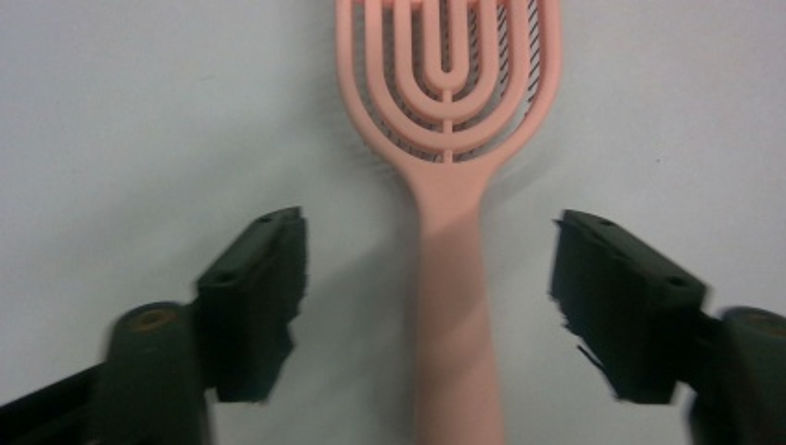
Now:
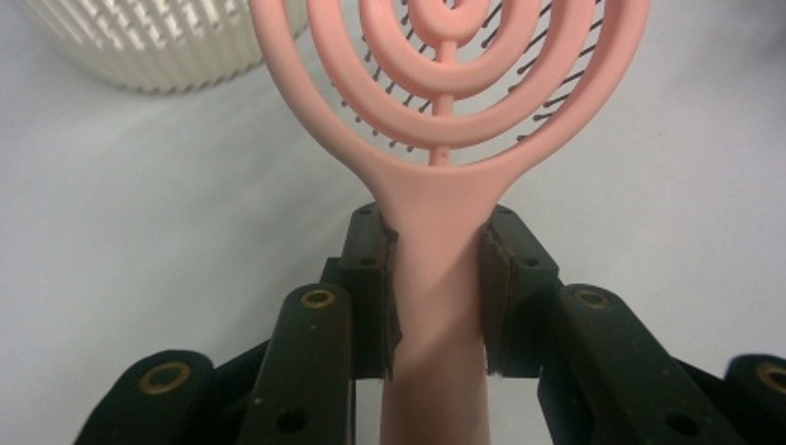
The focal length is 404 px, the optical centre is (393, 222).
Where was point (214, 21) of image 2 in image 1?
out of view
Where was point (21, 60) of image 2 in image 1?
out of view
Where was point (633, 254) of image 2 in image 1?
out of view
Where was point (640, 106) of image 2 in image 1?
out of view
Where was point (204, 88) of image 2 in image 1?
out of view
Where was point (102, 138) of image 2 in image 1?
out of view
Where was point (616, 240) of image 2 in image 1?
out of view
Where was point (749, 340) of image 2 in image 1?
out of view
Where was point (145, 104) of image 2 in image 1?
out of view
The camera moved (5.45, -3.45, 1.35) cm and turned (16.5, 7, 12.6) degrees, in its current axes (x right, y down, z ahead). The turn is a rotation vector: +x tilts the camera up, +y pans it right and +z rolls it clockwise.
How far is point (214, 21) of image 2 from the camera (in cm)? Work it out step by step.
In image 1: out of view, so can't triangulate
Depth ≈ 16.3 cm
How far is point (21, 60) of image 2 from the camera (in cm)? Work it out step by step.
In image 1: out of view, so can't triangulate
Depth ≈ 19.5 cm
